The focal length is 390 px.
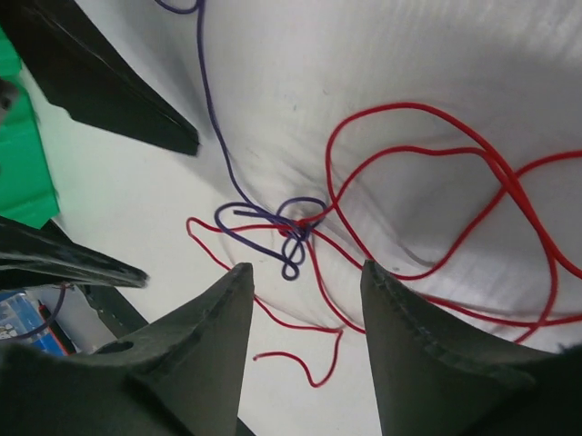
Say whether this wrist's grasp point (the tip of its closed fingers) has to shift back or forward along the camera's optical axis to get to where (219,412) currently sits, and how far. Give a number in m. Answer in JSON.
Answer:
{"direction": "back", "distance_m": 0.058}

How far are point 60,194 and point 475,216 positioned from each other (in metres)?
0.42

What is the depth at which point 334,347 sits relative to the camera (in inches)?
8.43

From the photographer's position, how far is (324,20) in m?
0.14

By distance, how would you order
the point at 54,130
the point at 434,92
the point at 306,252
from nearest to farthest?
the point at 434,92
the point at 306,252
the point at 54,130

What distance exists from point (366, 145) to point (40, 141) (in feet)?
1.20

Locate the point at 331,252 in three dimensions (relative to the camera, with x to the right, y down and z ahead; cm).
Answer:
(1.9, 1.6, 18.4)

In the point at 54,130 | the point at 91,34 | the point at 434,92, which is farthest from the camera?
the point at 54,130

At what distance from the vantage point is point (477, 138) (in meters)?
0.12

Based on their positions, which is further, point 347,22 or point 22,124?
point 22,124

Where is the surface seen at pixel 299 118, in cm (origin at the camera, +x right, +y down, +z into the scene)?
(0.4, -4.1, 16.3)

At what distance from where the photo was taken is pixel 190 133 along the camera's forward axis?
191mm

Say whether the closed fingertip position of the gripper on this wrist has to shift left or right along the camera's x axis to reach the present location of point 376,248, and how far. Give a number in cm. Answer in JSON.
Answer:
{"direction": "right", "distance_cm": 3.0}

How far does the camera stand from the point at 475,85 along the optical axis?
113 mm

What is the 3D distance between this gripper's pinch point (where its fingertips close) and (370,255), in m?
0.03

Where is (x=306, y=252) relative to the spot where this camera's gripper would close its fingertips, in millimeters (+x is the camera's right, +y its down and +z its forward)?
(2, -2, 46)

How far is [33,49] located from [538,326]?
0.22 m

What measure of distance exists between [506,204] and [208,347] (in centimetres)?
9.9

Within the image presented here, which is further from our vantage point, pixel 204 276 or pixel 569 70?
pixel 204 276

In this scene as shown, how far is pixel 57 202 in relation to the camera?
441 millimetres

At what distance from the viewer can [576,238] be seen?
4.36 inches

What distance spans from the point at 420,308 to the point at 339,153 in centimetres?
8.0

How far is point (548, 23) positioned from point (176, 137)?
0.15 metres

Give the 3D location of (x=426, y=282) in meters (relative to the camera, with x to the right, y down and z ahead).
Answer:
(0.054, 0.026, 0.154)

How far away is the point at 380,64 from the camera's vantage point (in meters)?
0.13

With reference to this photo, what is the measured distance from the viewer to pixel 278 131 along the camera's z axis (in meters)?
0.17

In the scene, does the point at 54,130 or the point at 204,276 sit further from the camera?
the point at 54,130
